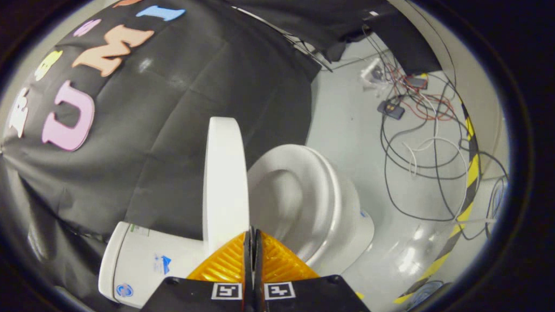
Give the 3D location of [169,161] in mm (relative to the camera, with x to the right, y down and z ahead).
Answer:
(-416, 19, 594)

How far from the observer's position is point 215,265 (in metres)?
0.082

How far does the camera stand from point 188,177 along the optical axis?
64.0 centimetres

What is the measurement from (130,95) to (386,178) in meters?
1.009

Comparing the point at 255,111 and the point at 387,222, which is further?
the point at 255,111

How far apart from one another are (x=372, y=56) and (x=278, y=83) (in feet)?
2.070

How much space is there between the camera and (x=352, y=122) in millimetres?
751

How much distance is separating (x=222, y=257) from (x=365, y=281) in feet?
1.847

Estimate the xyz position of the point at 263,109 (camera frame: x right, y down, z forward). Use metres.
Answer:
(-0.059, -0.247, 0.782)

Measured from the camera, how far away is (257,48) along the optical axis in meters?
0.750

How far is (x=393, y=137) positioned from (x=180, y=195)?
87.3 cm

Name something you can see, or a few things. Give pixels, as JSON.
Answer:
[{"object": "white plastic toilet lid", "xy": [226, 181]}, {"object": "glossy white bowl", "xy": [308, 202]}]

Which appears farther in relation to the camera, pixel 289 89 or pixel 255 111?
pixel 289 89

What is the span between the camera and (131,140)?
50.4 cm

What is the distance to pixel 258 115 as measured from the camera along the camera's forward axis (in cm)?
76.9

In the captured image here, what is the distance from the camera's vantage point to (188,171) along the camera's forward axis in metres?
0.637

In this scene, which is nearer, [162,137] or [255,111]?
[162,137]

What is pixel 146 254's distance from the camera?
0.918 ft
